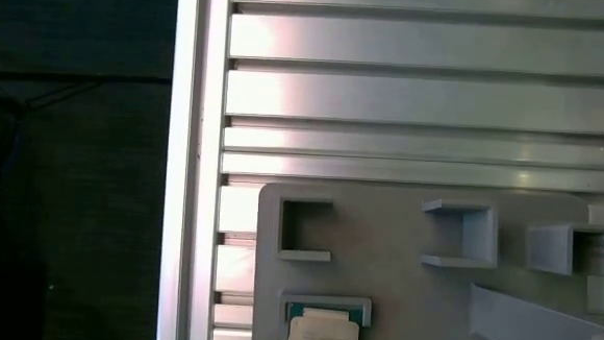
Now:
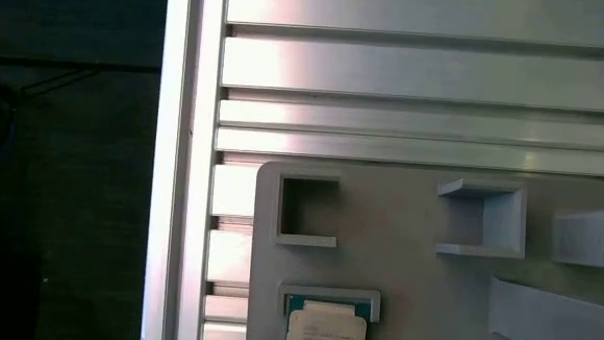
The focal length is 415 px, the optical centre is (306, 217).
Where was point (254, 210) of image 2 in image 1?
[257, 228]
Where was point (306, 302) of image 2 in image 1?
[305, 310]
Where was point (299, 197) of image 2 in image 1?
[298, 216]
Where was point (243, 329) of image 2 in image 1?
[249, 334]
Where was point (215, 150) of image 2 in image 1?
[220, 173]
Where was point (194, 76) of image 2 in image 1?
[201, 106]
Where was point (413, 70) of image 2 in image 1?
[399, 98]
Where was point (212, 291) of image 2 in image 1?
[220, 300]
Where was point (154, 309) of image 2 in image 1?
[168, 317]
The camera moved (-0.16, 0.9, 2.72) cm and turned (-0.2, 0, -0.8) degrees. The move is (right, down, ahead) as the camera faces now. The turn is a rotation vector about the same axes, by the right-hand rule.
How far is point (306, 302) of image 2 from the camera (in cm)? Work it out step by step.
Match in image 1: (305, 310)
Lens distortion: small
With the camera's turn undone = (305, 310) rotated by (0.2, 0, 0.8) degrees = (304, 308)
Disparity in y = 308 - 302 = 6 px, too small to triangulate
Depth by eye ≈ 22.9 cm
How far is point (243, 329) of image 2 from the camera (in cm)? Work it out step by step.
Match in image 1: (249, 334)
Lens distortion: small
With the camera's turn undone = (249, 334) rotated by (0.2, 0, 0.8) degrees = (247, 332)
Disparity in x = 247 - 243 = 4 px, too small to triangulate
Depth by eye ≈ 24.9 cm
